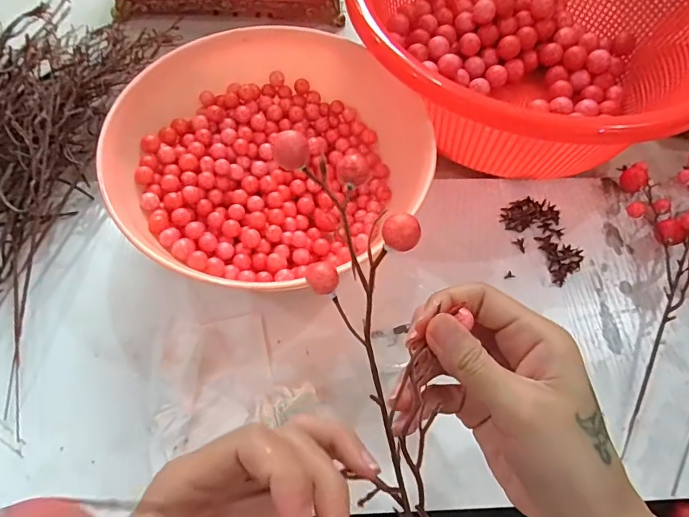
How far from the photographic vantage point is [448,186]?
43.2cm

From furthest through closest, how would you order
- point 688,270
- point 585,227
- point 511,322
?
1. point 585,227
2. point 688,270
3. point 511,322

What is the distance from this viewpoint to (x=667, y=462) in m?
0.328

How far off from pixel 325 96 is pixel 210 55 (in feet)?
0.351

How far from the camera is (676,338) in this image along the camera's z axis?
0.372 m

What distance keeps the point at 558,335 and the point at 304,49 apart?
1.082 feet

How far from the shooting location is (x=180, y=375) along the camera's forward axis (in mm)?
332

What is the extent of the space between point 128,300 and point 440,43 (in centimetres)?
38.6

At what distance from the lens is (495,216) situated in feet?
1.387

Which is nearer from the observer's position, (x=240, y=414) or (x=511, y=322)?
(x=511, y=322)

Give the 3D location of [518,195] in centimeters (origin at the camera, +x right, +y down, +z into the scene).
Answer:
(16.3, -5.9, 43.3)

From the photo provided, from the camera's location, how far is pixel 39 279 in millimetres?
375

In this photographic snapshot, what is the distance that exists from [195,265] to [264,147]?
134 mm

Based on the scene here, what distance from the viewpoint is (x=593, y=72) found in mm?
487

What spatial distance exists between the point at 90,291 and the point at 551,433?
0.349 m

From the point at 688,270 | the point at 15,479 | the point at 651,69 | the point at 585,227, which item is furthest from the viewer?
the point at 651,69

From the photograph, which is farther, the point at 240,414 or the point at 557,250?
the point at 557,250

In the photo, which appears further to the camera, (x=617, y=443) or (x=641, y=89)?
(x=641, y=89)

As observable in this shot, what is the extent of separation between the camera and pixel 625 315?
38.1 cm

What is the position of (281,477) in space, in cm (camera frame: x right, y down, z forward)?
(-2.1, 7.4, 15.7)

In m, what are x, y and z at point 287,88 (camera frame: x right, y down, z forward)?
(-0.053, -0.158, 0.430)

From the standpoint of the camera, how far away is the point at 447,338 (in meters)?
0.213

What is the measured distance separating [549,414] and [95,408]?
0.303 metres
